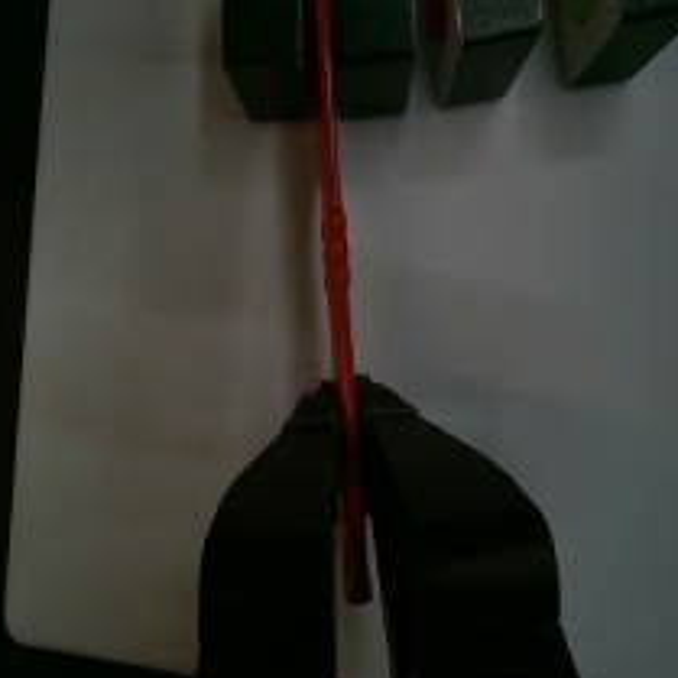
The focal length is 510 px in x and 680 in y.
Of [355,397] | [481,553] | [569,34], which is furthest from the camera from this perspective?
[569,34]

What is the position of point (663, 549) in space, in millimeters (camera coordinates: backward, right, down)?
(-168, 106, 52)

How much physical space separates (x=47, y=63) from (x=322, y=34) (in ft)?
0.361

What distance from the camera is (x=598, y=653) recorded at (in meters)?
0.168

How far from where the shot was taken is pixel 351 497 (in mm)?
117

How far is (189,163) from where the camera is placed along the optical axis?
17.4 cm

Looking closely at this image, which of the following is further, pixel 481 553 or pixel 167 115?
pixel 167 115

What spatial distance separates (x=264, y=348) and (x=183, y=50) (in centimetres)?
8.3

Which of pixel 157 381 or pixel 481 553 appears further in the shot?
pixel 157 381

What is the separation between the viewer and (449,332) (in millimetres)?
170

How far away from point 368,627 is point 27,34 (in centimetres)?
19.6

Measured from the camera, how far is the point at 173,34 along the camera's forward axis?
17.4cm

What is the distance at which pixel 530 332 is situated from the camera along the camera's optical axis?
0.169 meters

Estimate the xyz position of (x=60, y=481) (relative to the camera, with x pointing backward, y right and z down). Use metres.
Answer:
(-0.177, -0.099, 0.038)

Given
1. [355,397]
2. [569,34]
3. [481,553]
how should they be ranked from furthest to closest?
[569,34], [355,397], [481,553]

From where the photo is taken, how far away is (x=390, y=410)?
11.0cm

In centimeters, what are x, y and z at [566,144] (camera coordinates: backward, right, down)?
(-16.8, 7.5, -4.8)

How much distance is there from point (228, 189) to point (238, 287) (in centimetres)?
2.5

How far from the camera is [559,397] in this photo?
0.553 feet

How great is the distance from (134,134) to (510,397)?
146 millimetres

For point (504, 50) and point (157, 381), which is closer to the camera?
point (504, 50)

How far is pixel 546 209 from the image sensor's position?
0.553ft
